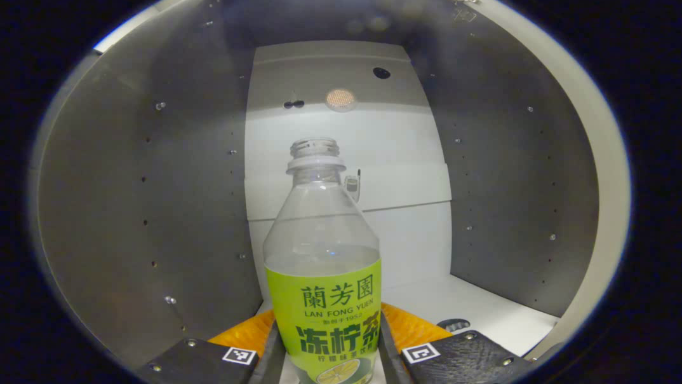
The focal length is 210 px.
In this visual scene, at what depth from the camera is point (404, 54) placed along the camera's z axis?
0.40m

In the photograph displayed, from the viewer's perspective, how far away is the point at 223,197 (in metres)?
0.23

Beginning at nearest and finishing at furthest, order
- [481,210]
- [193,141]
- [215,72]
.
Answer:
[193,141] → [215,72] → [481,210]

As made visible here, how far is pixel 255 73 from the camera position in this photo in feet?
1.12

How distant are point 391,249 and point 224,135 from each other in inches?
13.25

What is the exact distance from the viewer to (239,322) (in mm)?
185

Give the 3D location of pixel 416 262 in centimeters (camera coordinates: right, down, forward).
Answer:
(14.5, 14.9, 34.3)

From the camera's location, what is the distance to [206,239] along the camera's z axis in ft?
0.55

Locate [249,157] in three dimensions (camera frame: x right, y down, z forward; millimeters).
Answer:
(-156, -69, 321)

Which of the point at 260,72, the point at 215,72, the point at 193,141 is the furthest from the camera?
the point at 260,72

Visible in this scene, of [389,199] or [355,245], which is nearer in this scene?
[355,245]

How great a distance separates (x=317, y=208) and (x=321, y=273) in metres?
0.04

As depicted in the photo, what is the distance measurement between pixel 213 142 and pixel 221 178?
0.05 meters

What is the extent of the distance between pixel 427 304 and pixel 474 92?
1.270 feet

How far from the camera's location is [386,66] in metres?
0.38

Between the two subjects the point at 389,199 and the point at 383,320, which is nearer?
the point at 383,320

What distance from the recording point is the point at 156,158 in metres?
0.10

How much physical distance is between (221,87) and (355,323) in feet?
1.06

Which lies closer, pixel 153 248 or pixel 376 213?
pixel 153 248

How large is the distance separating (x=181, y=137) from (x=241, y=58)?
0.28 metres

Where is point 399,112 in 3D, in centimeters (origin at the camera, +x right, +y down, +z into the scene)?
(12.0, -18.1, 36.9)

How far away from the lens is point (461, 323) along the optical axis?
0.18 meters

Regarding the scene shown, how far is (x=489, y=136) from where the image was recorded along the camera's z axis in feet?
0.78
